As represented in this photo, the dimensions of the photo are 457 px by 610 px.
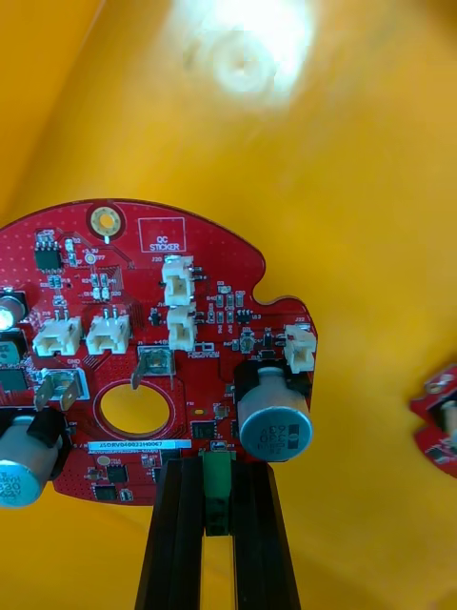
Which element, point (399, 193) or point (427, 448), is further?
point (427, 448)

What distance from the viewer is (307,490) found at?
190 mm

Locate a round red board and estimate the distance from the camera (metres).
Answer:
[144,333], 0.099 metres

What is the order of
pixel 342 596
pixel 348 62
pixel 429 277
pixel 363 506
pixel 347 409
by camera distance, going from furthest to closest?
1. pixel 342 596
2. pixel 363 506
3. pixel 347 409
4. pixel 429 277
5. pixel 348 62

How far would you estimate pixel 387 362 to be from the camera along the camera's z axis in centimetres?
15.8

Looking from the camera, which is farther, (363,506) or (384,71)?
(363,506)

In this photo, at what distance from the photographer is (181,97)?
127 millimetres

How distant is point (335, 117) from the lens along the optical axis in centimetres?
12.5

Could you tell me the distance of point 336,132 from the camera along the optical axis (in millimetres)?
127

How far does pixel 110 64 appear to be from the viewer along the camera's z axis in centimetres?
12.5

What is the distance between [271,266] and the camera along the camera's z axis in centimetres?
14.6

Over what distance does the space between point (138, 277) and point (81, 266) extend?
0.56 inches

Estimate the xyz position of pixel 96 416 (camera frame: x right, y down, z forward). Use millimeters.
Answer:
(-36, 35, 108)

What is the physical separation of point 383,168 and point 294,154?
0.103 ft

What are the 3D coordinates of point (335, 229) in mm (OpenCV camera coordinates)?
(43, -25, 139)

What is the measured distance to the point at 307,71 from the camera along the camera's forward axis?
0.121m

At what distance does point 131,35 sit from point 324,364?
142mm

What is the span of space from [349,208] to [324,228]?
11mm
